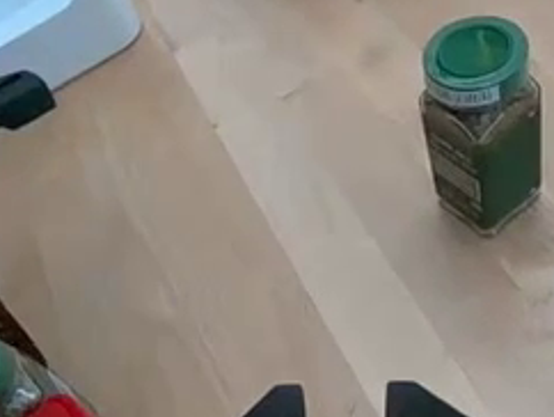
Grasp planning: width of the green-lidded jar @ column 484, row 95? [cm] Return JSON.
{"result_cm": 5.1}
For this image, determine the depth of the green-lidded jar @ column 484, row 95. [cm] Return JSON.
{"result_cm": 31.1}
